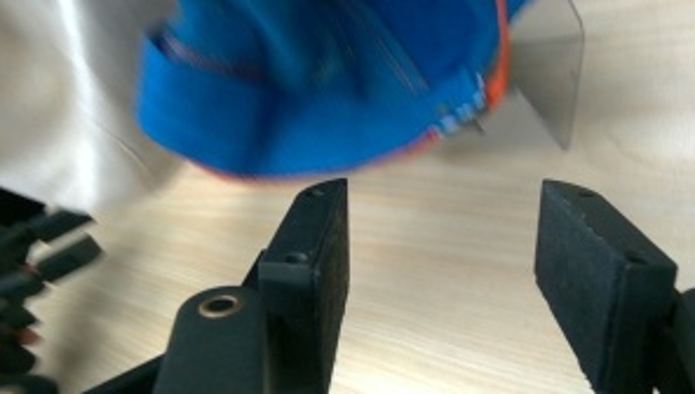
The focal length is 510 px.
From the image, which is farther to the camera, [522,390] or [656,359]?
[522,390]

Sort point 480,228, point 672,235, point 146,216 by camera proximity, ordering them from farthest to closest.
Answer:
point 146,216
point 480,228
point 672,235

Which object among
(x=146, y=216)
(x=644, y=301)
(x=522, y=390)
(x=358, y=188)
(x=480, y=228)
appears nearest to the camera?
(x=644, y=301)

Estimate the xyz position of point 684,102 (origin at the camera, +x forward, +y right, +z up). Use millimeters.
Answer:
(206, 146, 41)

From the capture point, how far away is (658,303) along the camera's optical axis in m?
0.068

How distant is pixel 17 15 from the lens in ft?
0.664

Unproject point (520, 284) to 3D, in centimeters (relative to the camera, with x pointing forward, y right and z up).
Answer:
(23.5, 8.2, -4.2)

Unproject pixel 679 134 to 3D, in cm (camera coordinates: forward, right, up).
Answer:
(20.4, 14.3, 2.7)

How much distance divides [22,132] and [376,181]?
17.4 centimetres

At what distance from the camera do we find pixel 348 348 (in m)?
0.289

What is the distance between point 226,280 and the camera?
0.373 metres

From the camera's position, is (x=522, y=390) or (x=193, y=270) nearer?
(x=522, y=390)

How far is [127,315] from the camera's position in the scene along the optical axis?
44.1cm

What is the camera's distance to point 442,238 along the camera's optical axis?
0.876ft

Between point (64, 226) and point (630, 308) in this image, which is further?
point (64, 226)

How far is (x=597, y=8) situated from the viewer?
0.242 metres

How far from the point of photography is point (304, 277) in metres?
0.073

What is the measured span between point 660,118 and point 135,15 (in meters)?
0.221

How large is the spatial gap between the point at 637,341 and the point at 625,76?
0.640 feet

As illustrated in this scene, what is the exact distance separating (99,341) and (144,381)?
0.441 m

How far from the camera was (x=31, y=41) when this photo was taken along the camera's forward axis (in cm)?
21.0
